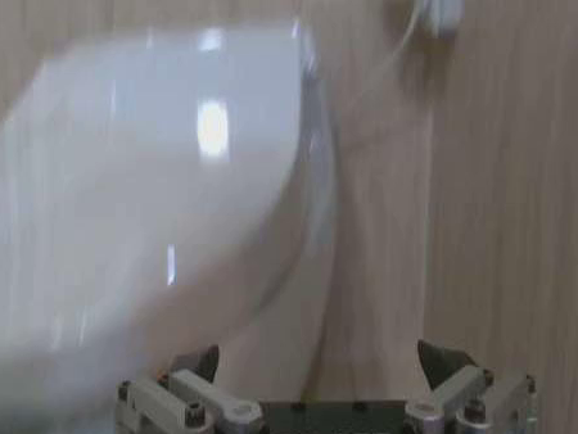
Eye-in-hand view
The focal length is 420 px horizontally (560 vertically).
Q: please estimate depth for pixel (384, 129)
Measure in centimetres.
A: approx. 82 centimetres
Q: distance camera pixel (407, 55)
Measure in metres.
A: approx. 0.79 metres
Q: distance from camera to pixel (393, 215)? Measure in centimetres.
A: approx. 85 centimetres
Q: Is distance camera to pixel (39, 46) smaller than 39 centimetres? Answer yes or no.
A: no
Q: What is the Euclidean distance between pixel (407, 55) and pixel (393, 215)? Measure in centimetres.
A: approx. 24 centimetres
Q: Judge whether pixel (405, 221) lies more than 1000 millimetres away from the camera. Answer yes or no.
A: no
